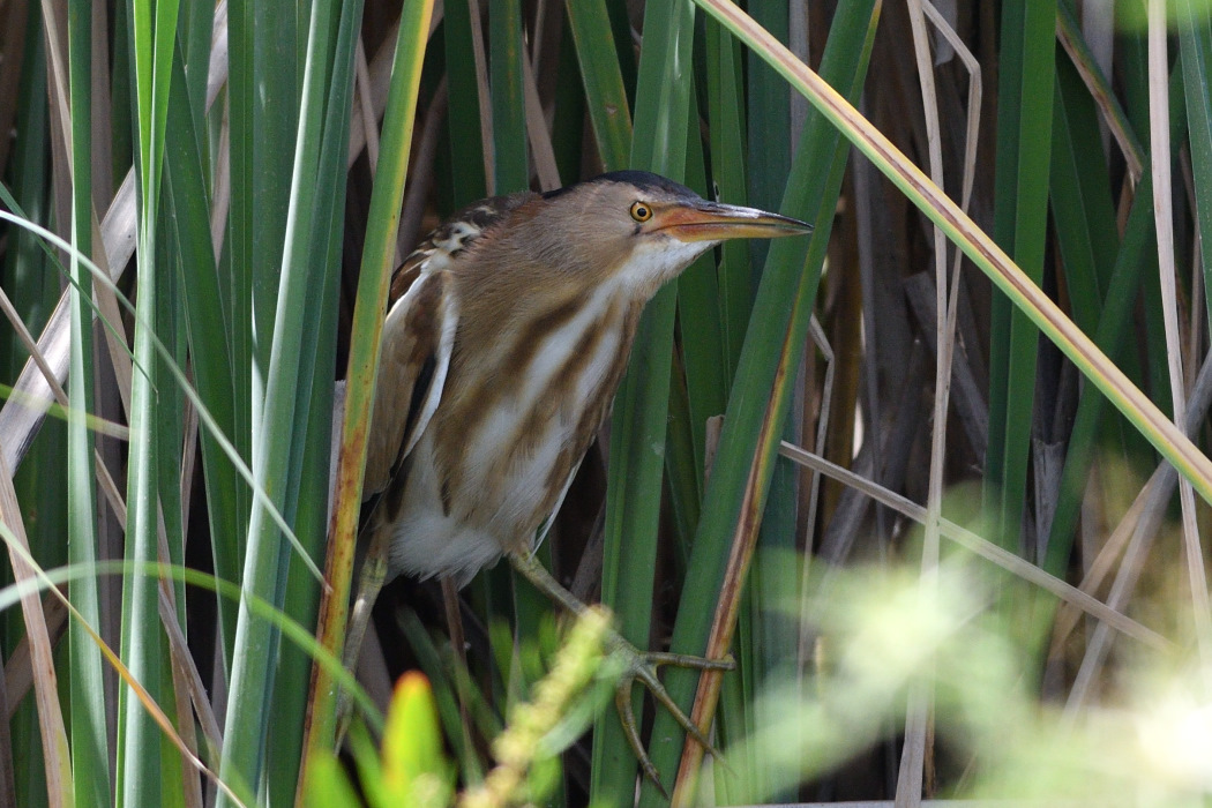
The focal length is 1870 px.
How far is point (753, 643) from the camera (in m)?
0.440
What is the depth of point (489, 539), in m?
0.505
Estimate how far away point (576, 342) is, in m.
0.484
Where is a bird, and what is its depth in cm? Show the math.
Position in the image: (522, 380)
Endpoints: (346, 656), (619, 171)
Apparent size = sqrt((619 - 346)^2 + (656 - 171)^2) = 557 px
Real size: about 14.5 cm
Distance = focal length * real size / apparent size = 1870 * 14.5 / 557 = 48.7 cm
